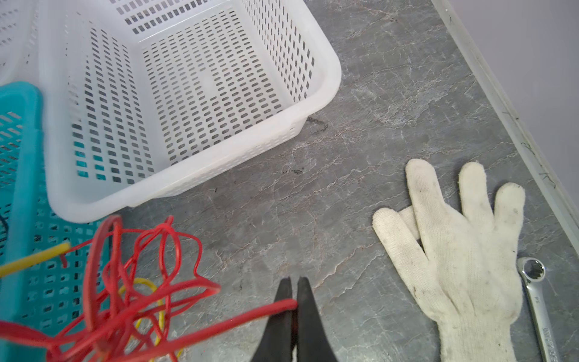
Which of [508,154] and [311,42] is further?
[508,154]

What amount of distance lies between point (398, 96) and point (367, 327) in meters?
0.264

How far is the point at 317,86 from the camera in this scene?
0.188 m

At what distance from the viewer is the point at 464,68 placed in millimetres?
279

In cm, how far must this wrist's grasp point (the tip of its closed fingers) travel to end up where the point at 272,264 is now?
14.7

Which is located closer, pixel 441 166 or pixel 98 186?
pixel 98 186

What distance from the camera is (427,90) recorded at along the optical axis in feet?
0.901

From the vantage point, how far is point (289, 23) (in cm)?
21.4

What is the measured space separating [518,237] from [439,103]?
165mm

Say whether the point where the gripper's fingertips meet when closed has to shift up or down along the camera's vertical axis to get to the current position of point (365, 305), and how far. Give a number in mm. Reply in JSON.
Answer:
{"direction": "down", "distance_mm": 78}

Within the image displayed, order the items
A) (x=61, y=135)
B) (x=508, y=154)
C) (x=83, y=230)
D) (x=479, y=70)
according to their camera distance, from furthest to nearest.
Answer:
(x=479, y=70) > (x=508, y=154) > (x=83, y=230) > (x=61, y=135)

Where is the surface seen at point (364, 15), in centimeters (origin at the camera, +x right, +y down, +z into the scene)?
(11.4, -23.7, 32.3)

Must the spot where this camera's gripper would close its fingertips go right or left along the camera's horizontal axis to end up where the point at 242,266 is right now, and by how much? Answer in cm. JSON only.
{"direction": "left", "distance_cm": 5.7}

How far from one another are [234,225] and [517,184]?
0.324 metres

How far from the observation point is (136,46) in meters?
0.339

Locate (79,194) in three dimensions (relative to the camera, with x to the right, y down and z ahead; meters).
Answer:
(-0.181, 0.016, 0.171)

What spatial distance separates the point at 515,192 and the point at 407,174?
4.39 inches

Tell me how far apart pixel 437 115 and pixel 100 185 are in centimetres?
38.5

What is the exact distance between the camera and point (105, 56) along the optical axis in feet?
0.910

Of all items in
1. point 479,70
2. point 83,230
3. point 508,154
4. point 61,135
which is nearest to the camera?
point 61,135

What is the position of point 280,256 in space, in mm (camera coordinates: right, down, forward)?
(-14, 89, 233)

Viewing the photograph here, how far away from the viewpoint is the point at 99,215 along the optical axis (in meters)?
0.157

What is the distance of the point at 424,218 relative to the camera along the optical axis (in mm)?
218

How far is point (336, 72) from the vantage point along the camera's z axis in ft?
0.558

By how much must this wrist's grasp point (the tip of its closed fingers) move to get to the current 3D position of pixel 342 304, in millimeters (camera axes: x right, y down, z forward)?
(54, 78, 119)

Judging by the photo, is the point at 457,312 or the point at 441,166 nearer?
the point at 457,312

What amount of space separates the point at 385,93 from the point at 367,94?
0.079 ft
